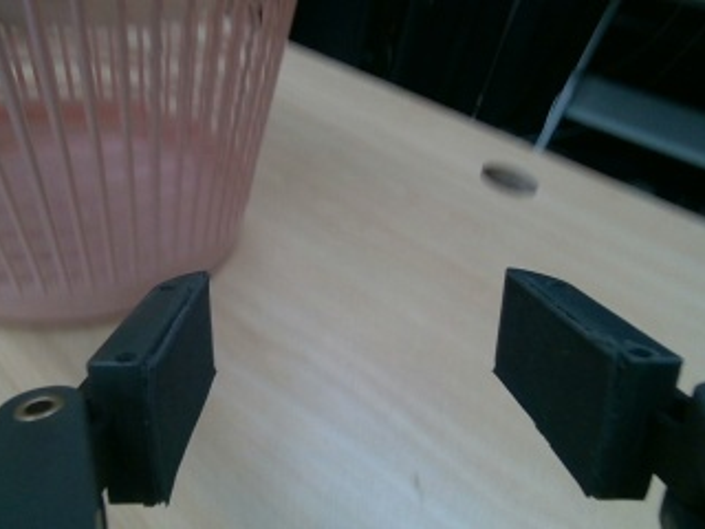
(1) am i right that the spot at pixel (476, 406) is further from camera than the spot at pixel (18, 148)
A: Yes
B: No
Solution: A
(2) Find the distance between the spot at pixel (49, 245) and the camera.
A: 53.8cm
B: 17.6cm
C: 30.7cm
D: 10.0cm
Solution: B
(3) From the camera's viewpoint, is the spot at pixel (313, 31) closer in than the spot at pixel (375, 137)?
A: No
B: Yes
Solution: A
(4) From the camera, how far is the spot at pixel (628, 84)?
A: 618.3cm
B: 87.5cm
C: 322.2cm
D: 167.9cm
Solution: D
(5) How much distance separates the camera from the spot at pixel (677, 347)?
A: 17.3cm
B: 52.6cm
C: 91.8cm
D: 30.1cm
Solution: D
